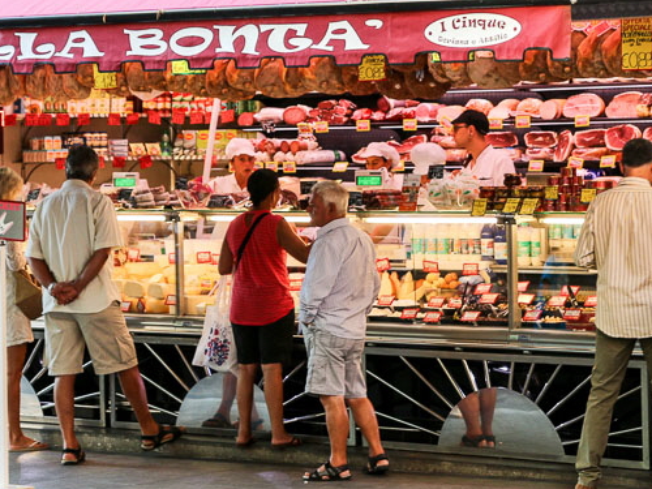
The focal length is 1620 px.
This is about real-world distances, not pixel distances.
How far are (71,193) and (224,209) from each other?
109 centimetres

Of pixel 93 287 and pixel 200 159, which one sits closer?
pixel 93 287

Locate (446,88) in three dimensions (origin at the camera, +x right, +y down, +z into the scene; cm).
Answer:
(91, -119, 1225)

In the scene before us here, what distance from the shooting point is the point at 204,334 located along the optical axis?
35.1 ft

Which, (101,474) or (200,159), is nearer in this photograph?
(101,474)

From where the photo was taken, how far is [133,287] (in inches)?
449

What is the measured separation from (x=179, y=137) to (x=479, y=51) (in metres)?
6.15

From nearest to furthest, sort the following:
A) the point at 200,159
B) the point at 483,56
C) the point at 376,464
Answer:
1. the point at 483,56
2. the point at 376,464
3. the point at 200,159

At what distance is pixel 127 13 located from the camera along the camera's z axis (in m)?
8.79

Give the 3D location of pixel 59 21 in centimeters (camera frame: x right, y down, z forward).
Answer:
(-147, -123, 893)

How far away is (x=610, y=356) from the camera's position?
29.6 ft

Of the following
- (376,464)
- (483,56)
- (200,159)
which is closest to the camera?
(483,56)

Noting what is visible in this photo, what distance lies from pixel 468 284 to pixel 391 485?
138cm

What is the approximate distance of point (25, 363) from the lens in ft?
37.8

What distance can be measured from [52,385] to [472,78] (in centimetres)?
366

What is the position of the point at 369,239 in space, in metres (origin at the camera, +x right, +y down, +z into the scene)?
(0.27, -0.03, 9.88)

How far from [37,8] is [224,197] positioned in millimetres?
2641

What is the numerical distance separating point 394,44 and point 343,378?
2.41 metres

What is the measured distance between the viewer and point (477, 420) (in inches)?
392

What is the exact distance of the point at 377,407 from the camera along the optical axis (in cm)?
1040

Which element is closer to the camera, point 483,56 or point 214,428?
point 483,56

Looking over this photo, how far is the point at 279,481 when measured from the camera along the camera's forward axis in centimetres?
991

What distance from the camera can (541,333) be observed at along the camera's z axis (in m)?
9.90
